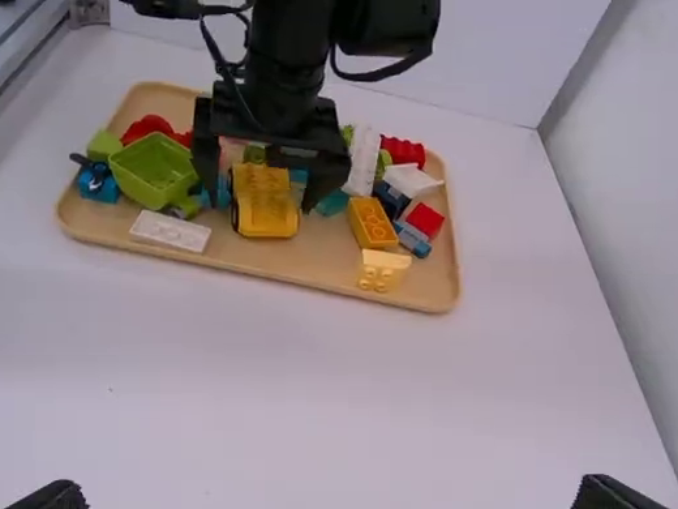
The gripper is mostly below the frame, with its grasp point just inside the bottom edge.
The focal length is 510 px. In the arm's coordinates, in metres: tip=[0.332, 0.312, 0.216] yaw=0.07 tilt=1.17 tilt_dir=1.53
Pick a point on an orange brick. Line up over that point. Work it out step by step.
Orange brick: pixel (373, 222)
Spot straight below the gripper: below the image
Offset right in the image ≈ 0.100 m
Offset up in the image ≈ 0.373 m
Image right, in the arm's axes = (cos(yaw), sin(yaw)) = (cos(0.07), sin(0.07)) = (0.998, 0.070)
Image up, in the arm's axes = (-sin(yaw), cos(yaw)) = (-0.070, 0.998)
Move = offset right × image right + offset up × image up = 0.100 × (0.998, 0.070) + 0.373 × (-0.070, 0.998) = (0.074, 0.379) m
Target = tip + move = (0.332, 0.312) + (0.074, 0.379) = (0.406, 0.691) m
Length of the move = √(0.074² + 0.379²) = 0.386 m
Lined up already (within 0.02 m)? 0.386 ≥ 0.02, so no
